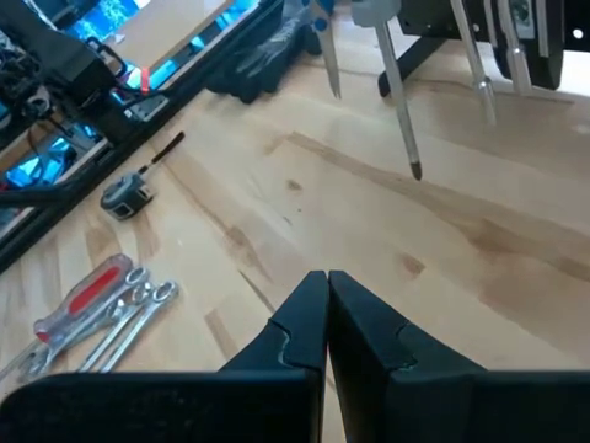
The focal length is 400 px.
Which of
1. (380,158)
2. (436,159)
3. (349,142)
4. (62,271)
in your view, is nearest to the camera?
(436,159)

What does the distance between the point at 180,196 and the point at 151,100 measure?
28.8cm

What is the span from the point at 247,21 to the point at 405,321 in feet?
2.346

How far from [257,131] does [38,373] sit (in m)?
0.326

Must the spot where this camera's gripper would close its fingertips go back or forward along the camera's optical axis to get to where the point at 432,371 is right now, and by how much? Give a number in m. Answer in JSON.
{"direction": "back", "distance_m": 0.052}

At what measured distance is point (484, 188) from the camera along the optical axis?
250 mm

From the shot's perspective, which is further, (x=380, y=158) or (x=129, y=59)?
(x=129, y=59)

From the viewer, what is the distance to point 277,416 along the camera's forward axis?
3.5 centimetres

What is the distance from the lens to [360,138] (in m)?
0.347

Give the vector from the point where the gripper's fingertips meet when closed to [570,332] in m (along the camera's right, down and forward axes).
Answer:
(0.114, 0.033, 0.070)

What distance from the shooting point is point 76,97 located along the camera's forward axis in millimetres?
563

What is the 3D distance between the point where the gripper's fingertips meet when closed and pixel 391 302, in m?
0.138

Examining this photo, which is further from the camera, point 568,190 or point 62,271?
point 62,271

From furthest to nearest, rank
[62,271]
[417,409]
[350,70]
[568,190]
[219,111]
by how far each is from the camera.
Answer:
[219,111] > [62,271] > [350,70] > [568,190] > [417,409]

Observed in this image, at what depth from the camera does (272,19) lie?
0.640 metres

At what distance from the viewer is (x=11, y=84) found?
1.604 m

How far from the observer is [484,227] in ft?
0.768

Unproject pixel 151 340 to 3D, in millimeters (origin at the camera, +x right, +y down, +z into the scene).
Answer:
(-116, 96, 327)

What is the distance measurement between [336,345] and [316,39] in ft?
1.559

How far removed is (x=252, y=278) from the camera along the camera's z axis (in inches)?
12.18

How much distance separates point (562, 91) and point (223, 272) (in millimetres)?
281

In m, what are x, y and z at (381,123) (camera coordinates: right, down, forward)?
(0.075, -0.085, 0.346)

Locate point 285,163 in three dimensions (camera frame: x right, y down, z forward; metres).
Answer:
(-0.009, -0.056, 0.384)

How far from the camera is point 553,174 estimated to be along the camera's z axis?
0.759 ft

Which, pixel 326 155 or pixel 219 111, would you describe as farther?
pixel 219 111

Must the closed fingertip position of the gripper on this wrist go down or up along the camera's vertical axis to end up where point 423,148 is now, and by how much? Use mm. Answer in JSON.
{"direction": "up", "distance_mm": 73}

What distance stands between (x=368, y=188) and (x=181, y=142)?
0.335m
